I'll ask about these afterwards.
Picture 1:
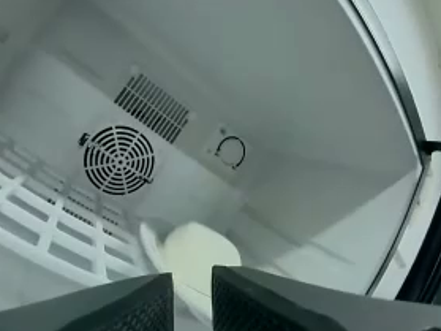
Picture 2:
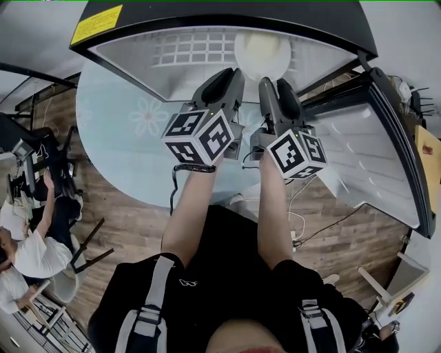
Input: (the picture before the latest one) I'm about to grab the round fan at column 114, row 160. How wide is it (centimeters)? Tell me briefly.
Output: Around 8.2 centimeters across.
